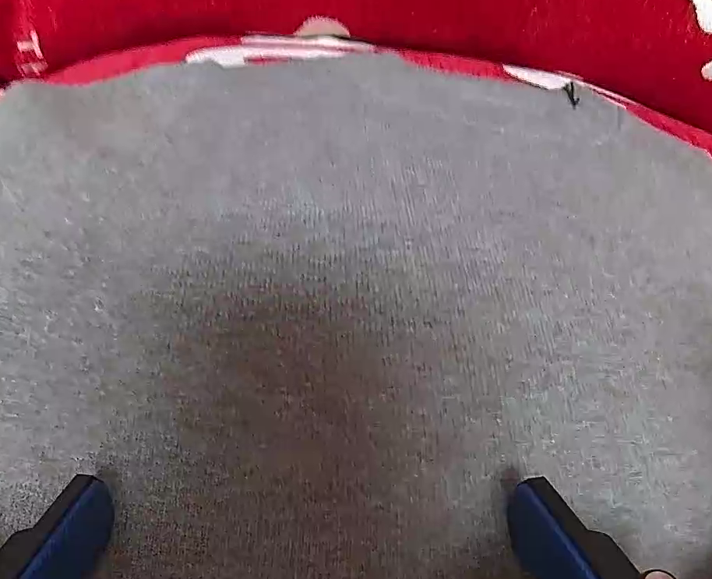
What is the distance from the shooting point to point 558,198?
19.3 centimetres

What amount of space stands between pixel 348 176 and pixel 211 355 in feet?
0.30

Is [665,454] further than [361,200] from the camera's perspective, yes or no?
No

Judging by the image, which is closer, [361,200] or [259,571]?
[259,571]

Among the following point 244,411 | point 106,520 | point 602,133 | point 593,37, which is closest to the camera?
point 106,520

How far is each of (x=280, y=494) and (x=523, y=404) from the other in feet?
0.23

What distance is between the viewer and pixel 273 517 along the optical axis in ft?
0.34

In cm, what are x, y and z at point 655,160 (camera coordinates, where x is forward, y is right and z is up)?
(23.5, 17.5, 7.9)

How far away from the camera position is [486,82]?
0.903 feet

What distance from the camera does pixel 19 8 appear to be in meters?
0.27

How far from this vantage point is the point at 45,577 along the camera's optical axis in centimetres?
6.3

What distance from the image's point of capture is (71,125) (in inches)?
7.51

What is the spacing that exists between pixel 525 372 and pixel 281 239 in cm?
8.8

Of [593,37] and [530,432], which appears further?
[593,37]

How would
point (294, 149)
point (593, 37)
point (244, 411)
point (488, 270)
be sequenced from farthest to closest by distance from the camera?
point (593, 37), point (294, 149), point (488, 270), point (244, 411)

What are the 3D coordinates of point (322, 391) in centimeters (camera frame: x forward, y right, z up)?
(12.5, -0.9, -2.7)

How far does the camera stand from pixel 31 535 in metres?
0.07

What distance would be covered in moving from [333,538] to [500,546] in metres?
0.04

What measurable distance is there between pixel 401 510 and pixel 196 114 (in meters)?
0.19

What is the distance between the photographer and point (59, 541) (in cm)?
7.1

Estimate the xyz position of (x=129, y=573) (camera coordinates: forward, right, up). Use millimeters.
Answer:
(89, -52, -66)

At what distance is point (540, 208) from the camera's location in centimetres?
18.6

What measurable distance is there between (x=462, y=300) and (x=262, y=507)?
86 mm
